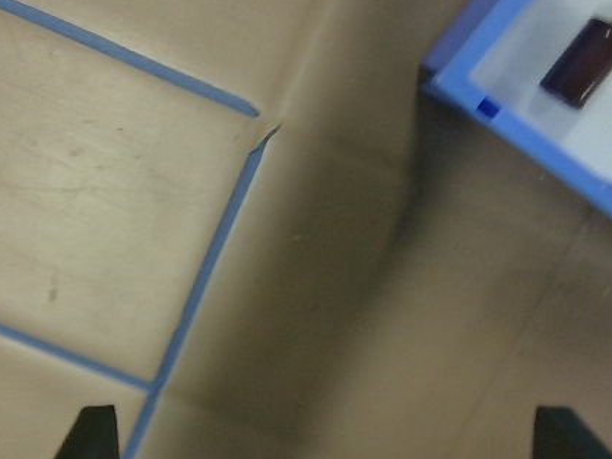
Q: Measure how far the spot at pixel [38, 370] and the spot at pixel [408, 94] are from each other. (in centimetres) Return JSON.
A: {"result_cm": 35.5}
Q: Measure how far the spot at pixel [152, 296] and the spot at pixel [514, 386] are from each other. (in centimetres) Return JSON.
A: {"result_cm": 28.6}
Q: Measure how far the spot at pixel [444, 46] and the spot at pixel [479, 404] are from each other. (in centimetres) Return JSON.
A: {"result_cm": 27.5}
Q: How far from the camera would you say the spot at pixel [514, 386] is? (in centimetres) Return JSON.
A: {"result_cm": 53.7}
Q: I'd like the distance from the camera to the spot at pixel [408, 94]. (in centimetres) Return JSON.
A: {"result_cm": 47.1}
